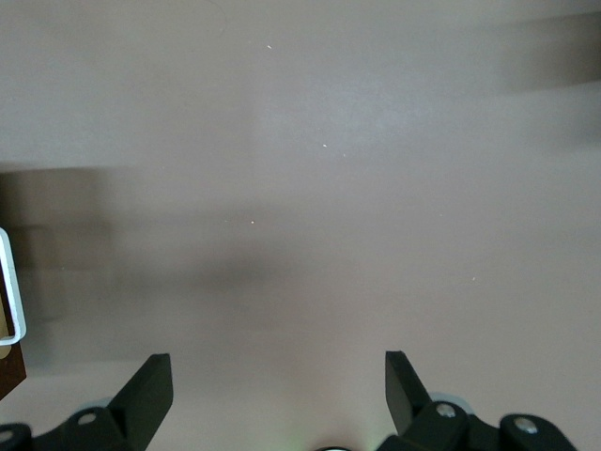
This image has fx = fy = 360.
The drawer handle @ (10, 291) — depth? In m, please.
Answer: Roughly 0.493 m from the viewpoint.
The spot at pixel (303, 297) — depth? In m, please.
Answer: Roughly 0.638 m from the viewpoint.
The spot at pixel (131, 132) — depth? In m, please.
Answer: Roughly 0.586 m from the viewpoint.
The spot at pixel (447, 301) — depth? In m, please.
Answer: Roughly 0.635 m from the viewpoint.
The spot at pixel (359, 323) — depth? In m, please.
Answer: Roughly 0.646 m from the viewpoint.
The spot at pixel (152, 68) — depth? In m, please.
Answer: Roughly 0.566 m from the viewpoint.
